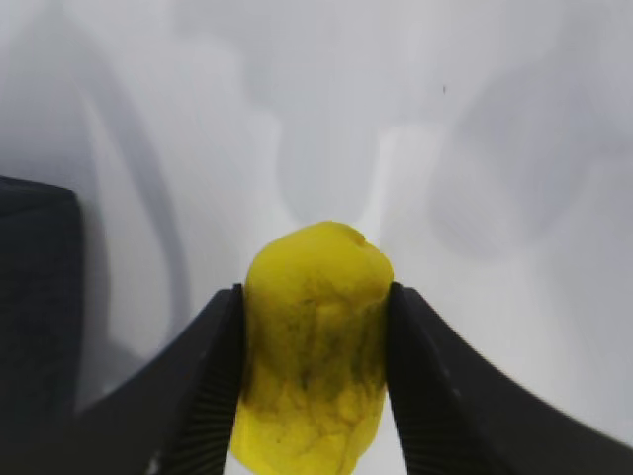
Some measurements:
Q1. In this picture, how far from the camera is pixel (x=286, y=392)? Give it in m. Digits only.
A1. 0.10

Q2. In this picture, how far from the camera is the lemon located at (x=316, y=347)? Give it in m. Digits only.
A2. 0.11

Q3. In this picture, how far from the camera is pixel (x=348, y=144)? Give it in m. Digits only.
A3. 0.22

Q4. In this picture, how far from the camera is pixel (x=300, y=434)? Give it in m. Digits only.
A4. 0.10

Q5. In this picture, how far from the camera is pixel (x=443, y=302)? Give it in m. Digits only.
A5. 0.21

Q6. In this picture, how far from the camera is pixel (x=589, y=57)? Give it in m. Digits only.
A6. 0.21

